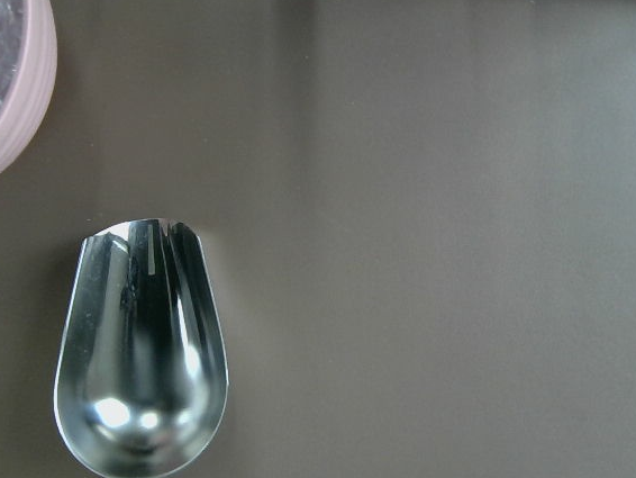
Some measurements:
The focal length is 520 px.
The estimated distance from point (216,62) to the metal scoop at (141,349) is 0.180 m.
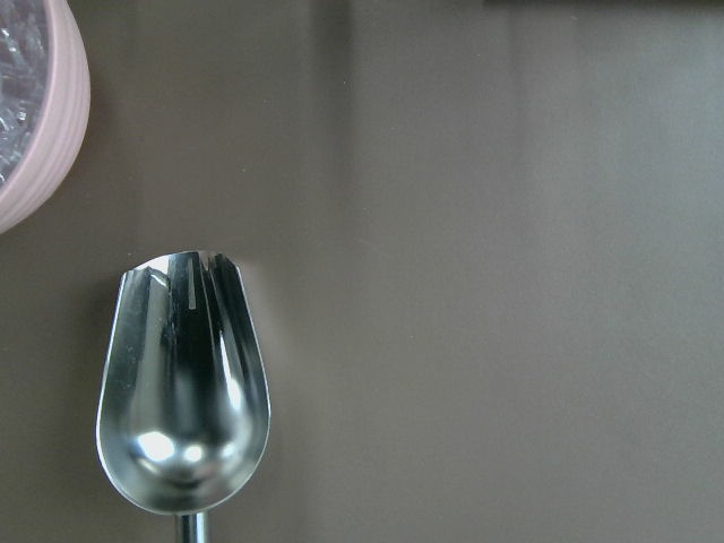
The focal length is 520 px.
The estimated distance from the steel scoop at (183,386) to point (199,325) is 0.036 m.
